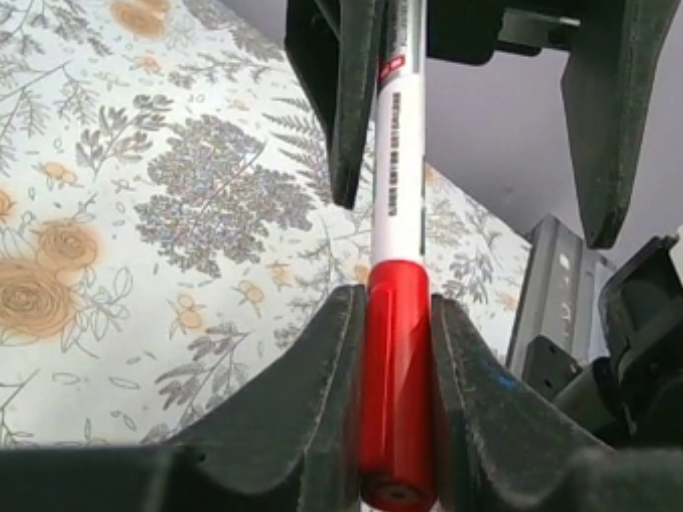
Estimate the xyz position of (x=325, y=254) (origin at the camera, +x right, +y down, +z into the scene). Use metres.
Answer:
(-0.009, -0.001, 0.495)

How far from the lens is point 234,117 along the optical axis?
545mm

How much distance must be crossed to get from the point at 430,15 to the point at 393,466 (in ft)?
0.470

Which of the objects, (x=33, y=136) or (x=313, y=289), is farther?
(x=313, y=289)

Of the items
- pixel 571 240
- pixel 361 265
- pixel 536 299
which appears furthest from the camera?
pixel 571 240

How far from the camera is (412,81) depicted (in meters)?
0.164

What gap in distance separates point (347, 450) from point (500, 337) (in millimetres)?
463

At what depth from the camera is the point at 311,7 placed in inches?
8.39

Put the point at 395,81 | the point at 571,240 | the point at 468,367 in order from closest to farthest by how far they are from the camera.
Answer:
the point at 468,367
the point at 395,81
the point at 571,240

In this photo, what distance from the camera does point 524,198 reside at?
0.725 meters

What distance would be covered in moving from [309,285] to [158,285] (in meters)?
0.098

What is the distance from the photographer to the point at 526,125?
2.253 ft

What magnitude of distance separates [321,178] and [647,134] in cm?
29.9

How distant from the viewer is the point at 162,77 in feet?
1.741

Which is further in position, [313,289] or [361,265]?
[361,265]

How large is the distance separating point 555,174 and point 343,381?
64.3cm

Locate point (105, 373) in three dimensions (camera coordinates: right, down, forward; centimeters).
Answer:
(-10.0, 5.0, 34.8)

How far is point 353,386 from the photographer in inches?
4.14

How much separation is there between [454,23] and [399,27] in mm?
53

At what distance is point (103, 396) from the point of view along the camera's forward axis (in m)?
0.340

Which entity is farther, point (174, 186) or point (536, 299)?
point (536, 299)

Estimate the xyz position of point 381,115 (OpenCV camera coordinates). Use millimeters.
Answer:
(8, -29, 161)

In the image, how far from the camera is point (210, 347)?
0.391 meters
